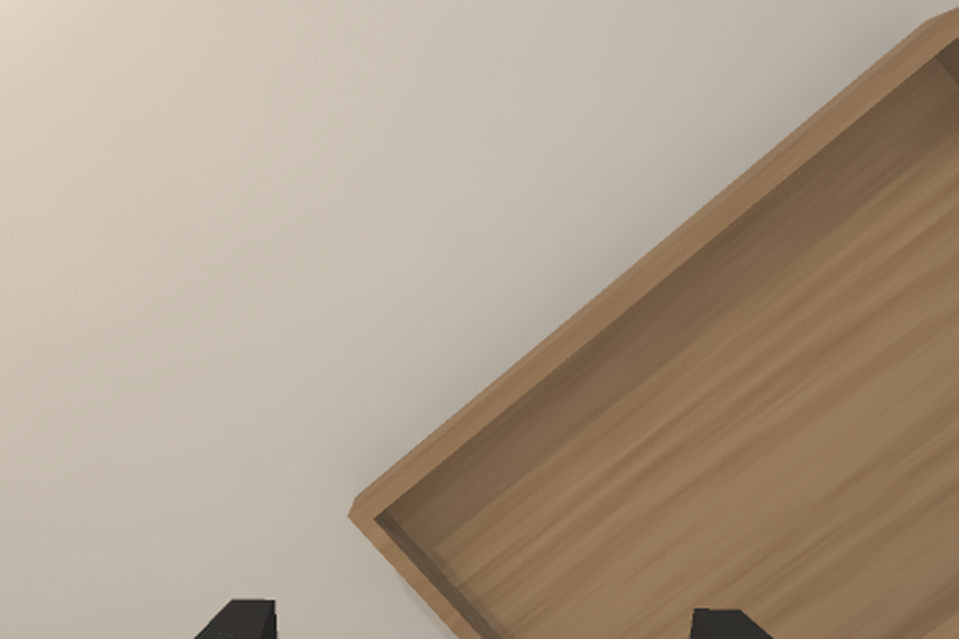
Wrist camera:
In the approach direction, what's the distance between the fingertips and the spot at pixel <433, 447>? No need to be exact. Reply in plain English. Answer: The gripper's remaining advance to be level with the spot at pixel <433, 447> is 0.08 m.
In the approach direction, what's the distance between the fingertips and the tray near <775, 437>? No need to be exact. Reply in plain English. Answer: The gripper's remaining advance to be level with the tray near <775, 437> is 0.09 m.
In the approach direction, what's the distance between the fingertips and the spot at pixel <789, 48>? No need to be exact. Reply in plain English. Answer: The gripper's remaining advance to be level with the spot at pixel <789, 48> is 0.11 m.
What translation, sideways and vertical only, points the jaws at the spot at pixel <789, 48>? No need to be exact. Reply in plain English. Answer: You point straight at the spot at pixel <789, 48> after moving 0.08 m to the right and 0.10 m up.
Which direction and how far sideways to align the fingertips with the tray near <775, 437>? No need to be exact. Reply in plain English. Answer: The horizontal offset in the image from the tool tip to the tray near <775, 437> is 0.09 m to the right.
